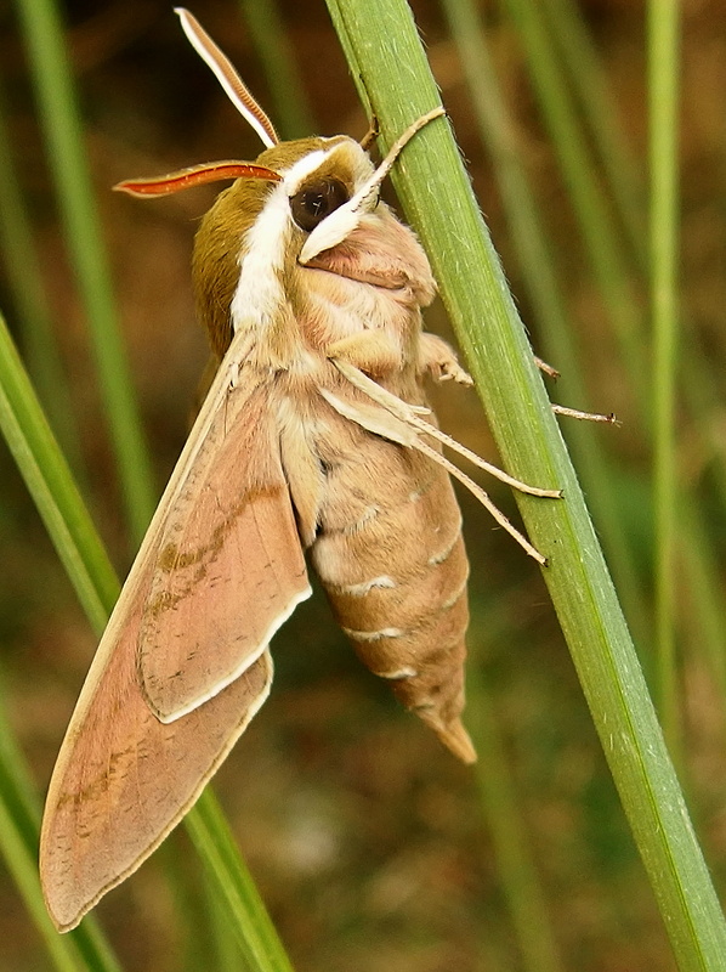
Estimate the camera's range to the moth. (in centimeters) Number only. 7.6
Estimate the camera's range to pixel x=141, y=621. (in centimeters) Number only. 7.1
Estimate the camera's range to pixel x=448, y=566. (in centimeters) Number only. 7.9
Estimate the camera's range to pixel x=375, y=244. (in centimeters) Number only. 7.4
